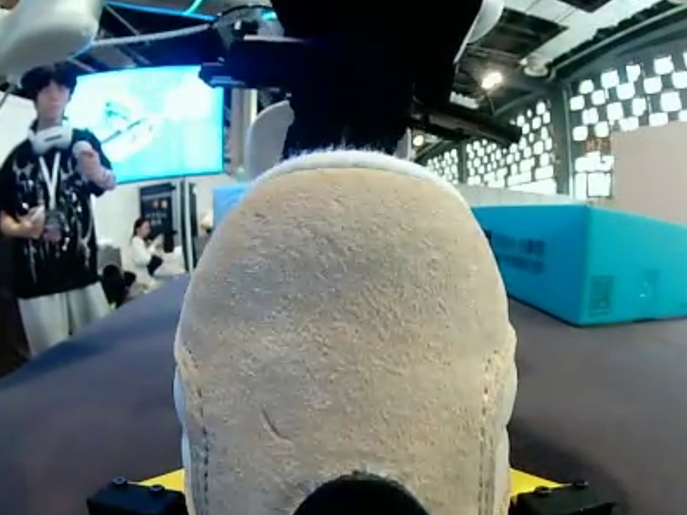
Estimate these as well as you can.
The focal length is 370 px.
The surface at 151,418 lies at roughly 195 mm from the camera.
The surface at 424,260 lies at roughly 68 mm from the camera.
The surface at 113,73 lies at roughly 1504 mm from the camera.
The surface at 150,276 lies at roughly 3707 mm from the camera.
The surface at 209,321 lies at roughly 69 mm from the camera.
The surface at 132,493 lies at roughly 72 mm from the camera.
